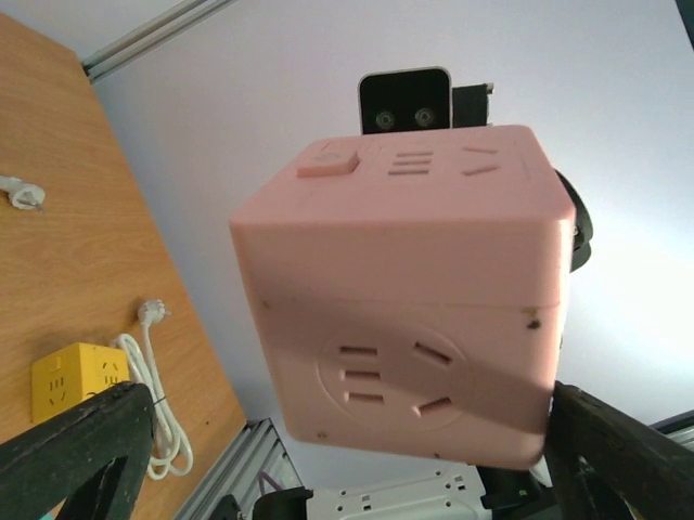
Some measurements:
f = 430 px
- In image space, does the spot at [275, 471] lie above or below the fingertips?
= below
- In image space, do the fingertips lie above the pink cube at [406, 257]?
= no
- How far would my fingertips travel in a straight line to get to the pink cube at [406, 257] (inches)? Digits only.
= 1.7
